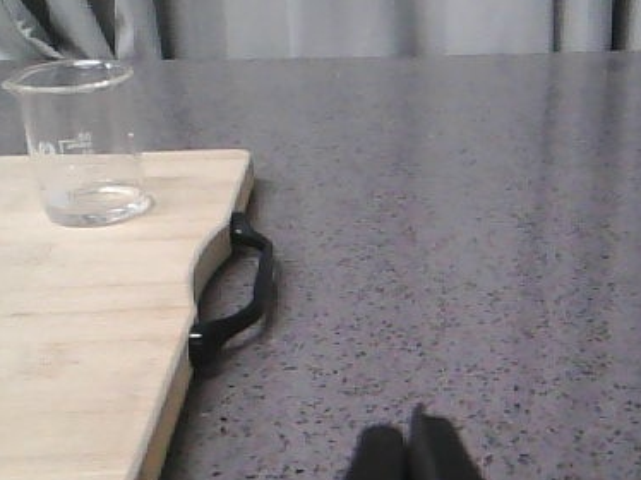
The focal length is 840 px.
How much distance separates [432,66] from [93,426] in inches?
20.59

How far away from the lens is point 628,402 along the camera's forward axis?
0.257 meters

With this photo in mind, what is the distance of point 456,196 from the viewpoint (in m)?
0.429

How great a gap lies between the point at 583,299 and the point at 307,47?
0.484 metres

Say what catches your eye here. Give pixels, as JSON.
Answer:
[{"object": "beaker", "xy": [76, 144]}, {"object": "black handle", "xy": [233, 295]}]

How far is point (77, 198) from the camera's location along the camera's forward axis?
367 millimetres

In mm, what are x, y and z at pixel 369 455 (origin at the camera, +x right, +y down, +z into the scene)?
(6, 26, 102)

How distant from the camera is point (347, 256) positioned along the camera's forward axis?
370 millimetres

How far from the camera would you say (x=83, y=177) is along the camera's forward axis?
14.42 inches

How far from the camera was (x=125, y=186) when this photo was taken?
37.7 centimetres

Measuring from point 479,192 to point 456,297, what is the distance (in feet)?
0.385

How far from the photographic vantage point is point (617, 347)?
287 millimetres

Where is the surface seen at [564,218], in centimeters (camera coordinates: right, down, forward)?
(11.8, -1.0, 39.5)

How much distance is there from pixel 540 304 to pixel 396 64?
1.405 ft

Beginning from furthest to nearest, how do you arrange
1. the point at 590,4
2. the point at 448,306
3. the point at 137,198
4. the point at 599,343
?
1. the point at 590,4
2. the point at 137,198
3. the point at 448,306
4. the point at 599,343

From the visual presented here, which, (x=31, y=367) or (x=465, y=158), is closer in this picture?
(x=31, y=367)

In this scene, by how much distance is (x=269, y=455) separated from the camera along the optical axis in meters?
0.248

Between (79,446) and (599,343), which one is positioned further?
(599,343)
